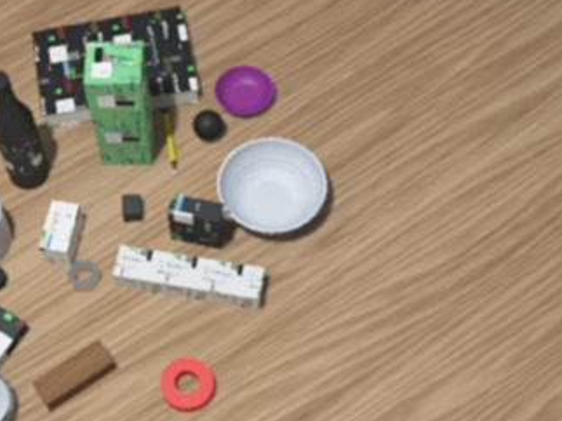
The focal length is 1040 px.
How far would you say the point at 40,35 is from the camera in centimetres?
154.0

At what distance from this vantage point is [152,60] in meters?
1.524

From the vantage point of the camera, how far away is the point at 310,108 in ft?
5.032

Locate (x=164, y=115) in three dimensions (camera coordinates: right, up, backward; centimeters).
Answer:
(-16.9, 13.9, -150.9)

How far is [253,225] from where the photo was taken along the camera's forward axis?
142.4 centimetres

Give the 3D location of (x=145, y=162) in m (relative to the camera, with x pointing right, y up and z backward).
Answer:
(-0.193, 0.069, -1.473)

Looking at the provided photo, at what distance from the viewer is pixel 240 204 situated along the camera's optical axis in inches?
56.97

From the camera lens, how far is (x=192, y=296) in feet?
4.522

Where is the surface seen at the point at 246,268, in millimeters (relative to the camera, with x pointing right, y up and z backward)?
(-46, -76, -1368)

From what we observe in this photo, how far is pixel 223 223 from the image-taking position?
1.389 m

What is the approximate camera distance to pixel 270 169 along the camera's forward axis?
147.2cm

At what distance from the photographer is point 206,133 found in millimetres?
1470
